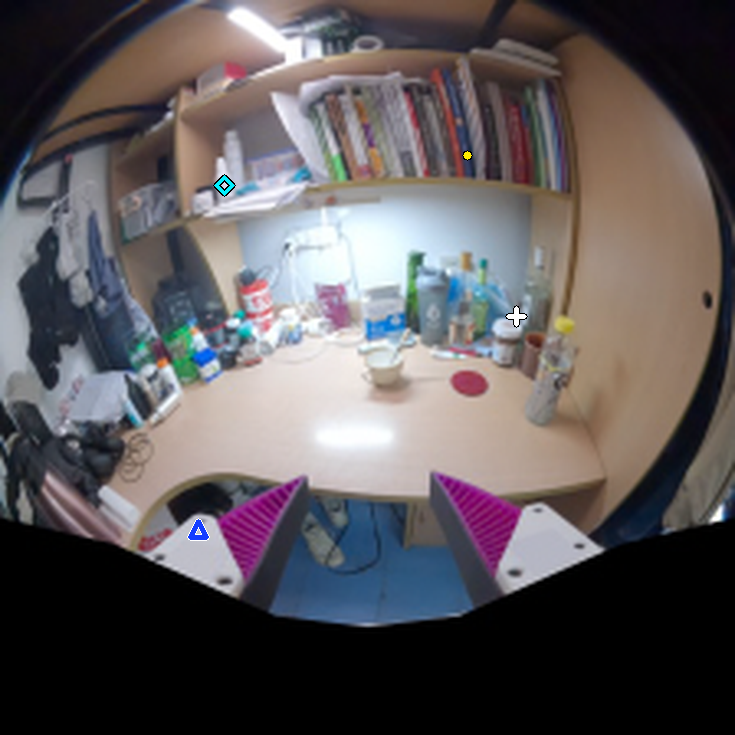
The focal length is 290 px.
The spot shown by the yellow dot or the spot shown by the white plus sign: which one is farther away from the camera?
the spot shown by the white plus sign
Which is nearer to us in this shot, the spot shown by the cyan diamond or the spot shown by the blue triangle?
the spot shown by the blue triangle
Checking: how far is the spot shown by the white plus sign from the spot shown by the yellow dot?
0.500 metres
